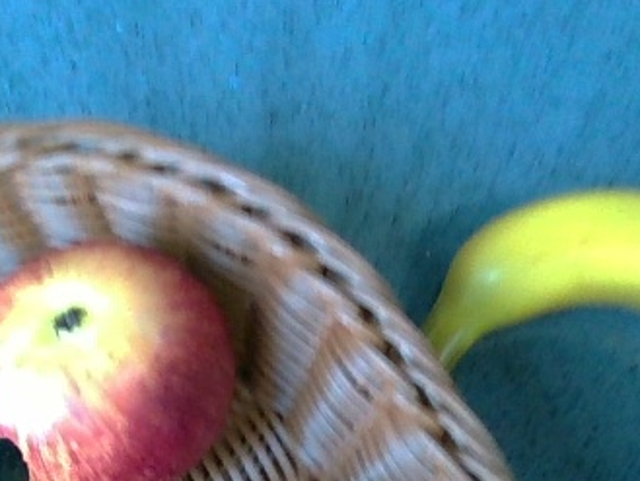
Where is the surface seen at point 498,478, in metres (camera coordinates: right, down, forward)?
(0.043, 0.058, 0.187)

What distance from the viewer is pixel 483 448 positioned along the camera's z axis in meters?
0.190

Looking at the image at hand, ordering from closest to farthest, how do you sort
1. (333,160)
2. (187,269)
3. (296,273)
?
(296,273) → (187,269) → (333,160)

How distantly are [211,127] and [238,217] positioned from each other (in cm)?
10.8

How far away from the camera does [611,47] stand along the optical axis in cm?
33.8

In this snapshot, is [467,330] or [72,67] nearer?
[467,330]

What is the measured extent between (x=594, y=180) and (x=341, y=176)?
0.097m

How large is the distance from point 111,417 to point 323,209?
14.0cm

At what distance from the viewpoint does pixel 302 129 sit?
0.314 meters

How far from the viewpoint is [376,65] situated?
33.0cm

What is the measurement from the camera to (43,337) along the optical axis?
0.184 m

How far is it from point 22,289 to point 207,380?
5.3 cm

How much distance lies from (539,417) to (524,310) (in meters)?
0.039

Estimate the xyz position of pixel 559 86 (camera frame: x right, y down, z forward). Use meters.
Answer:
(0.097, -0.062, 0.328)

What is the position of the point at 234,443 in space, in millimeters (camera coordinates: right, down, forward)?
(-27, 65, 242)

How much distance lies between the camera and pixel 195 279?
21.4 centimetres

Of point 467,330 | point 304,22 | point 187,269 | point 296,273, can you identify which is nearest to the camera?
point 296,273

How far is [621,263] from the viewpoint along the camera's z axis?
0.257 m

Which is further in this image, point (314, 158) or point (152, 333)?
point (314, 158)

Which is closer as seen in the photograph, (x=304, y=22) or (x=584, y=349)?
(x=584, y=349)

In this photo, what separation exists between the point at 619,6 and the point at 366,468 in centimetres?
23.6

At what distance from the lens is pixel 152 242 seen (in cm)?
23.5

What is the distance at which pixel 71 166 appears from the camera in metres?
0.220
